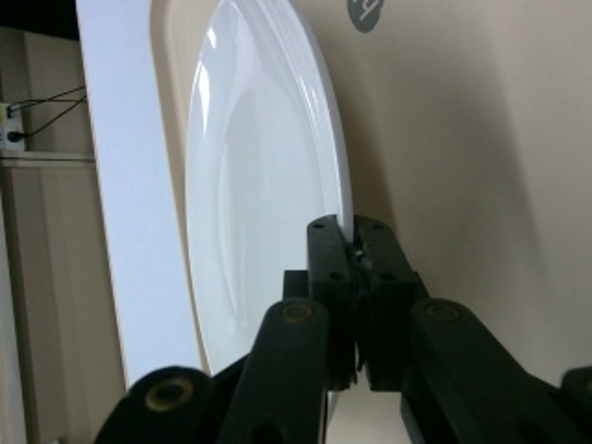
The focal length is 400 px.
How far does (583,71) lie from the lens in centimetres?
10.6

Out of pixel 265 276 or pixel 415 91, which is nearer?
pixel 415 91

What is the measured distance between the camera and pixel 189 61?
0.280 m

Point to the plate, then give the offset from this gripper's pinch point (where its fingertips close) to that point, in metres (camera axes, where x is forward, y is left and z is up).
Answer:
(263, 174), offset (0.098, 0.031, 0.032)

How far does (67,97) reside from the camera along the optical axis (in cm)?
153.9

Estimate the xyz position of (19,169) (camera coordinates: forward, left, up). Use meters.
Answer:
(1.422, 0.956, 0.182)

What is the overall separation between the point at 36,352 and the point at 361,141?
61.43 inches

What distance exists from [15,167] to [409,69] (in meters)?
1.627

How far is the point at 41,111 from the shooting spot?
4.846 feet

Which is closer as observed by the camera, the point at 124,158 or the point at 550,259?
the point at 550,259

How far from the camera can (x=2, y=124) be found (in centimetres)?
139.7

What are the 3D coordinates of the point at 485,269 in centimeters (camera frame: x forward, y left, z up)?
(13.1, -6.3, -1.6)

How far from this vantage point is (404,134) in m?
0.152

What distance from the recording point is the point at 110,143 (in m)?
0.444

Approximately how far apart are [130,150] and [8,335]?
124.4 cm

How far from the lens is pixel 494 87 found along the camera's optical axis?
125 mm

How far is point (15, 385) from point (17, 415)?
0.299ft

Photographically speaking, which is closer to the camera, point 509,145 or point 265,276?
point 509,145
